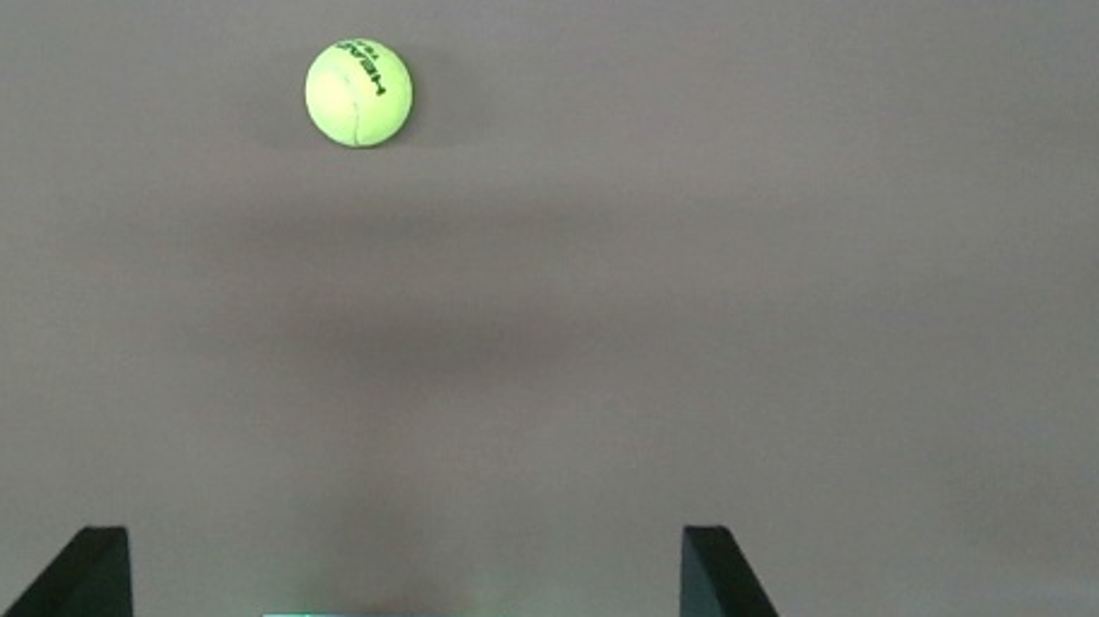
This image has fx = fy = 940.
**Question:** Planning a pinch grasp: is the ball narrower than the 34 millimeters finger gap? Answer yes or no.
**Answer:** no

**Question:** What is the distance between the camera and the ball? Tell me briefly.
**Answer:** Somewhere near 562 millimeters.

